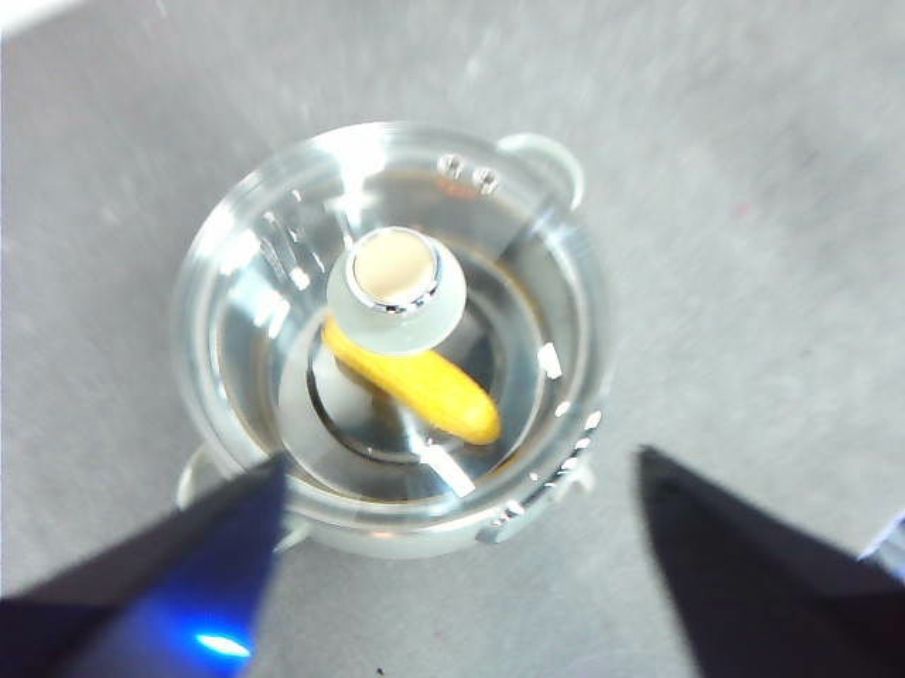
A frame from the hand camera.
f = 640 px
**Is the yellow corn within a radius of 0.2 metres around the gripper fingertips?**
no

